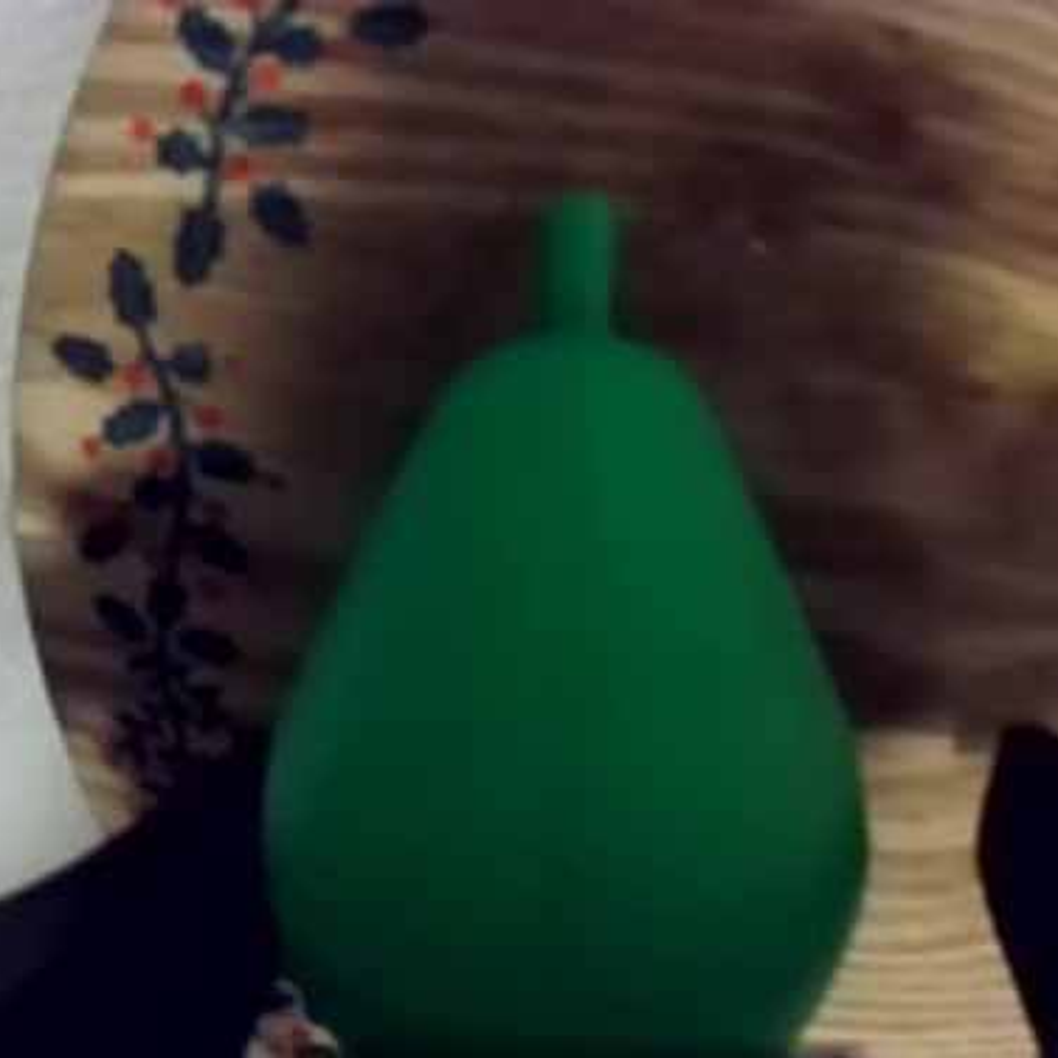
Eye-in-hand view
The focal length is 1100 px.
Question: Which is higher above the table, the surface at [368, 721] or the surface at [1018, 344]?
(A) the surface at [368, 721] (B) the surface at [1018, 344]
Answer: A

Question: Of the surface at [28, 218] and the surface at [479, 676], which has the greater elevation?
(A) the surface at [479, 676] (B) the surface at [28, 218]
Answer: A

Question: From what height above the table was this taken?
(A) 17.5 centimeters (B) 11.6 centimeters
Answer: B

